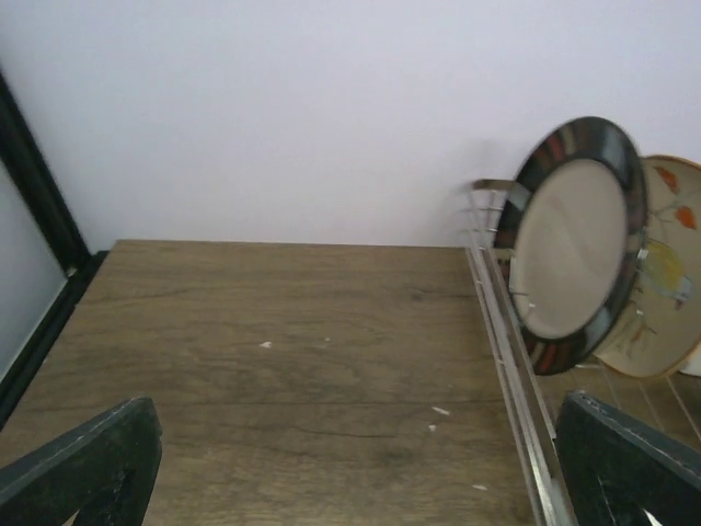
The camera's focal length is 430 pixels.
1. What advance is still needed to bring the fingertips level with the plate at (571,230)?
about 0.279 m
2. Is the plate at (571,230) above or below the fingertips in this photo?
above
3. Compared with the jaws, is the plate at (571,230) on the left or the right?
right
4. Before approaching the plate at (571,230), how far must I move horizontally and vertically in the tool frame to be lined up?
0.188 m to the right / 0.056 m down
